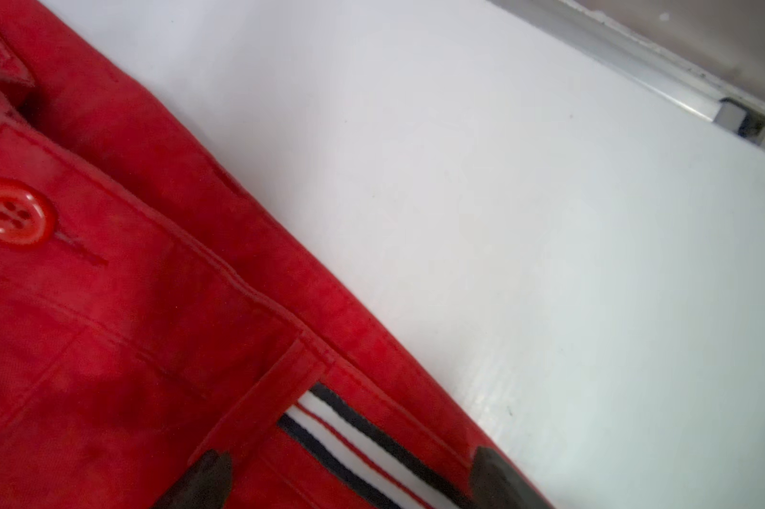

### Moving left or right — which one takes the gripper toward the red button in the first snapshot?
left

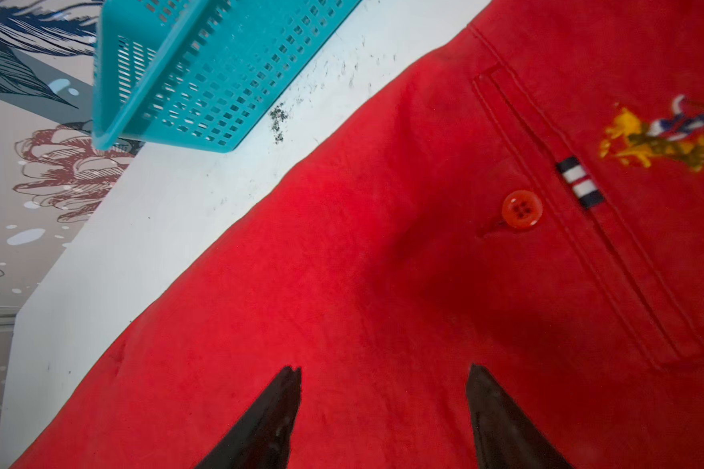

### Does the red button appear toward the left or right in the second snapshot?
right

